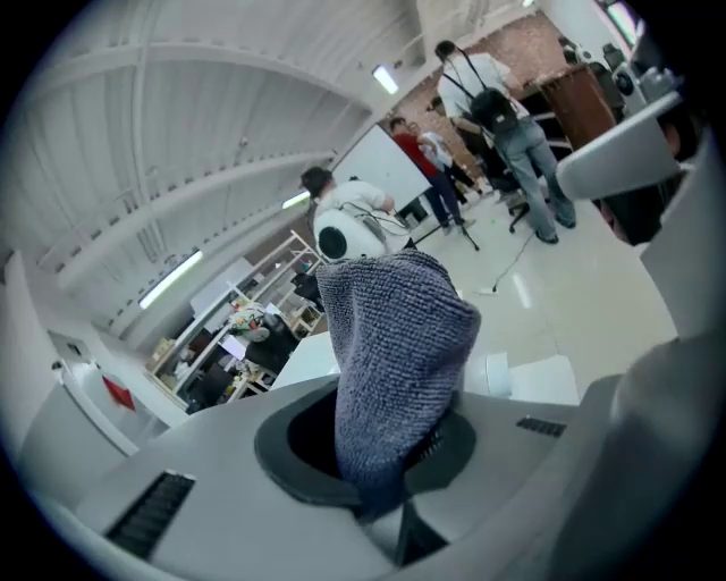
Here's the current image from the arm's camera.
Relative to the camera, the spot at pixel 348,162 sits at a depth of 1.74 meters.
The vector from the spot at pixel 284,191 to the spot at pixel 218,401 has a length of 4.65 meters.
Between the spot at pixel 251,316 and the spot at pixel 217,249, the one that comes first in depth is the spot at pixel 251,316.
